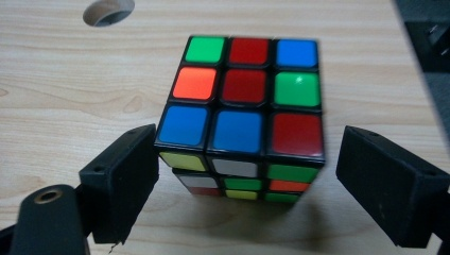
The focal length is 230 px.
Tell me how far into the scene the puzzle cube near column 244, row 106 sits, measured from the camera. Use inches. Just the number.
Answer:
3.0
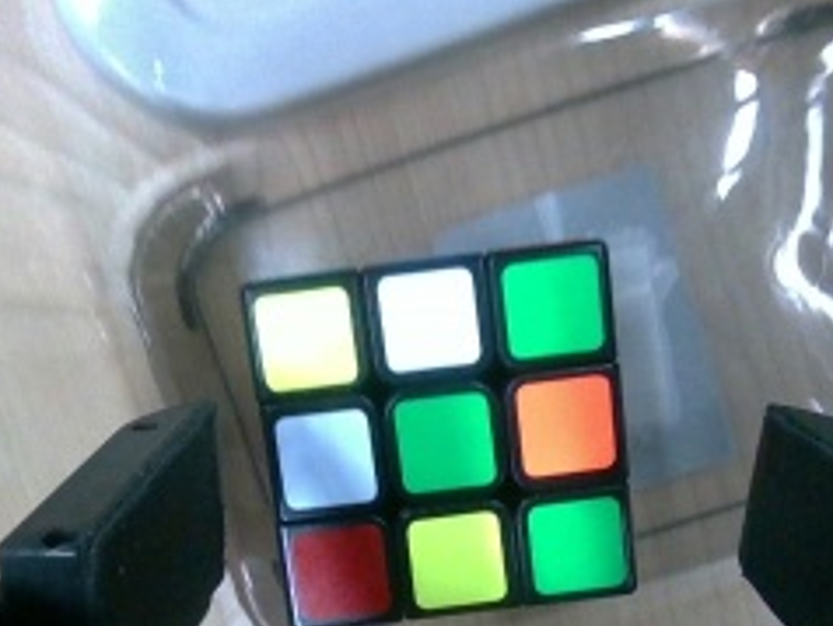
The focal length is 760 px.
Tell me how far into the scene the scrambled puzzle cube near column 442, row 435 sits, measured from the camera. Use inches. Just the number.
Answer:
4.5
